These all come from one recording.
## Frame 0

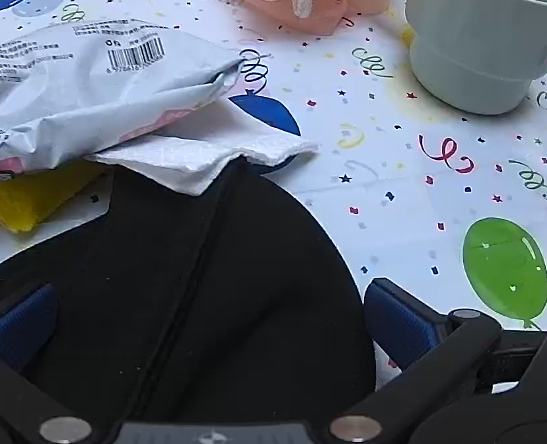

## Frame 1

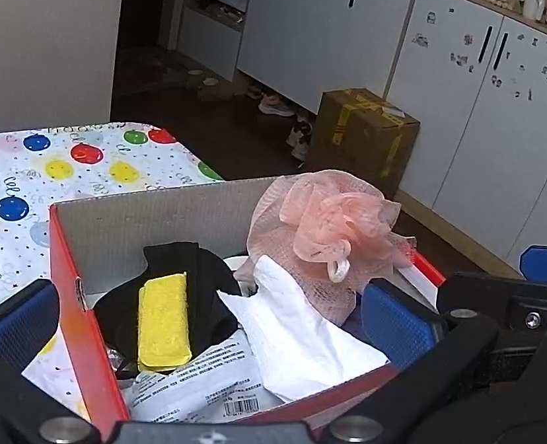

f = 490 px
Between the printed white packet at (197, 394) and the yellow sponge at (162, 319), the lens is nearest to the printed white packet.
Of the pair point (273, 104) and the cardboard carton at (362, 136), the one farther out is point (273, 104).
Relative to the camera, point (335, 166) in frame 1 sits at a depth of 2105 mm.
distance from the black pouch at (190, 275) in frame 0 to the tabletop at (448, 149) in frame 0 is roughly 150 mm
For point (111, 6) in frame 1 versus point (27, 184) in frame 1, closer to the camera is point (27, 184) in frame 1.
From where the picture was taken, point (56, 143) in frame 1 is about 626 mm away.
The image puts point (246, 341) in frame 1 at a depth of 341 mm.
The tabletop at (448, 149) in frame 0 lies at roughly 227 mm from the camera.
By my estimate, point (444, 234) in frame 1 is 2089 mm from the camera.
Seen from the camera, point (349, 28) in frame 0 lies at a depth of 288 mm.
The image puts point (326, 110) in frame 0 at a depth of 239 mm.
